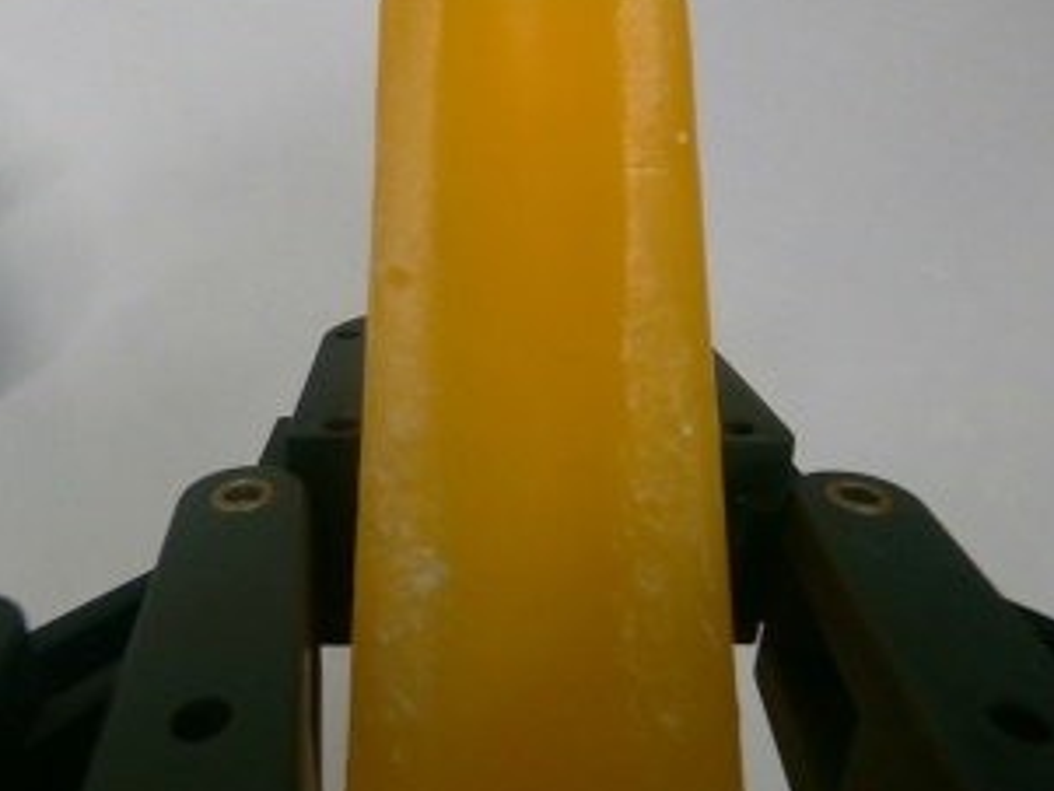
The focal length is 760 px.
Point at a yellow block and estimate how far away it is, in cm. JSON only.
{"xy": [544, 701], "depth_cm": 6.6}
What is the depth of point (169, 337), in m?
0.216
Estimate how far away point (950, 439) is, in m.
0.219
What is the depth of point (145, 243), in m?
0.226
